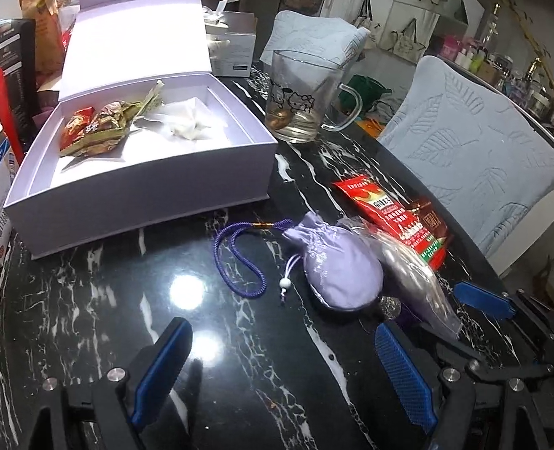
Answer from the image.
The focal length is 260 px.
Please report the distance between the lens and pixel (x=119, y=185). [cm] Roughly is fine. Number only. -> 15
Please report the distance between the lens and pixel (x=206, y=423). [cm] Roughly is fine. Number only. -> 10
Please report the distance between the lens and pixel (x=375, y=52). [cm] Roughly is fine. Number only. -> 177
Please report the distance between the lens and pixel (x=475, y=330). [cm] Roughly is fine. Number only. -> 17
